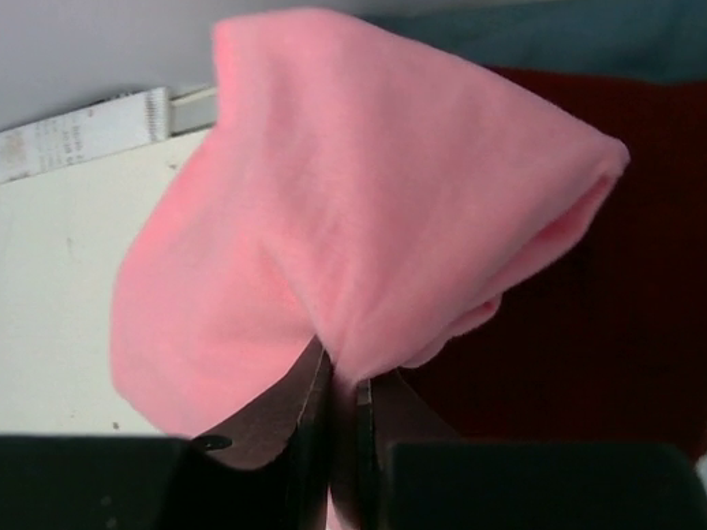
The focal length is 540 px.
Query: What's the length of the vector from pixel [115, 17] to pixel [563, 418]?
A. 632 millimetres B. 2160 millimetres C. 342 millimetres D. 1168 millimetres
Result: C
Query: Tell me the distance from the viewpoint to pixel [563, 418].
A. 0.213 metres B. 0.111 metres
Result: A
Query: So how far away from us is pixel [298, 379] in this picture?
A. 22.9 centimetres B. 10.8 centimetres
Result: B
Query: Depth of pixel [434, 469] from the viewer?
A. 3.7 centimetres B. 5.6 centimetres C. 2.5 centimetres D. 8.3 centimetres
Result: A
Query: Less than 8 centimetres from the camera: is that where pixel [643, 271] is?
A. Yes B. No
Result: B
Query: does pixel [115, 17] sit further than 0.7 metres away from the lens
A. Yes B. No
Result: B
